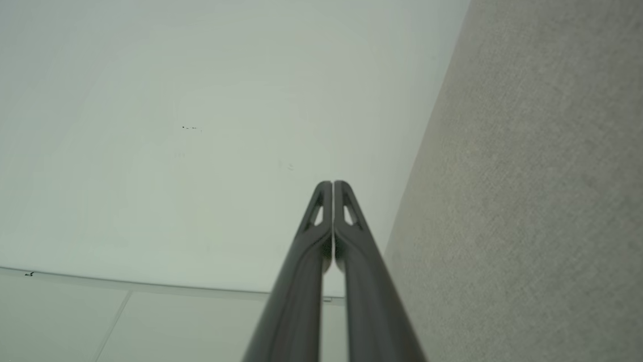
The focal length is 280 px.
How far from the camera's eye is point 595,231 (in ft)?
0.46

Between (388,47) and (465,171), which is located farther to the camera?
(388,47)

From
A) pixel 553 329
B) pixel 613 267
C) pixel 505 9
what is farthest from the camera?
pixel 505 9

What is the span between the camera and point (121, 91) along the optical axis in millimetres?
657

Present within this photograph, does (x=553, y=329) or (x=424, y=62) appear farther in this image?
(x=424, y=62)

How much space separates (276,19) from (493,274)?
54.9cm

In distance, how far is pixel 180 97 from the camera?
65.5cm

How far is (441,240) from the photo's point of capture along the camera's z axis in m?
0.32

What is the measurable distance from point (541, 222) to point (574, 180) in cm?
3.5

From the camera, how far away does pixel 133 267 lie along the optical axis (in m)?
0.96

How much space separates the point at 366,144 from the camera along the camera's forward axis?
0.68 meters

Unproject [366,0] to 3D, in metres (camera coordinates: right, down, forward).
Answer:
(0.082, -0.334, 0.497)

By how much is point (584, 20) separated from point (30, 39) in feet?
2.96

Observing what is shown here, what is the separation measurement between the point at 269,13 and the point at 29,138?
2.267ft

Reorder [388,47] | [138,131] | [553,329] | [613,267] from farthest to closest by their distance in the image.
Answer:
1. [138,131]
2. [388,47]
3. [553,329]
4. [613,267]

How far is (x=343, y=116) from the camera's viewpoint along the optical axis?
0.64 meters

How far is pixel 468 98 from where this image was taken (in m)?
0.28

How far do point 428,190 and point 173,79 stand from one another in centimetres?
60.0

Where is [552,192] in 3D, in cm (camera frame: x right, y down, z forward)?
(14.7, 0.7, 16.9)

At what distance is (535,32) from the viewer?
0.630ft

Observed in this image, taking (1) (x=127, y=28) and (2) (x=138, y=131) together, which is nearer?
(1) (x=127, y=28)

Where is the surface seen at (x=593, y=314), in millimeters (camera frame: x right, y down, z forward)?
(146, 72, 140)

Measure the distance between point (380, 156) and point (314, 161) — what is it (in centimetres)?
16.9
